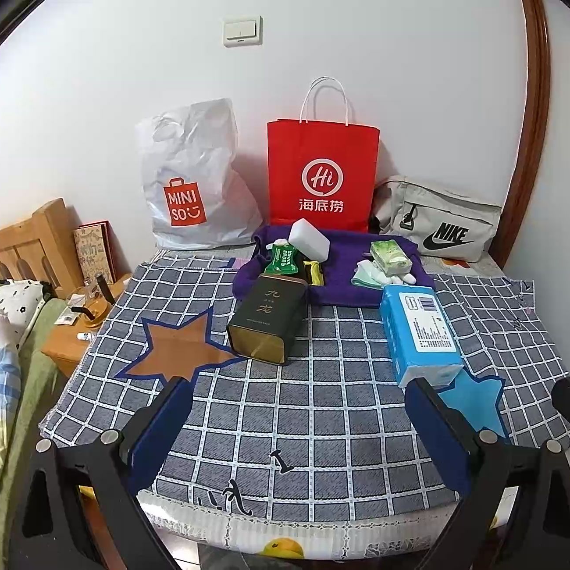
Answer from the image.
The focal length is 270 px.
* **approx. length of the white sponge block at pixel x=304, y=236:** 9.0 cm
* **more distant of the purple towel / the white sponge block at pixel x=304, y=236:** the purple towel
* **straight-line distance the purple towel at pixel x=347, y=246 to the white sponge block at pixel x=304, y=236:** 15.3 cm
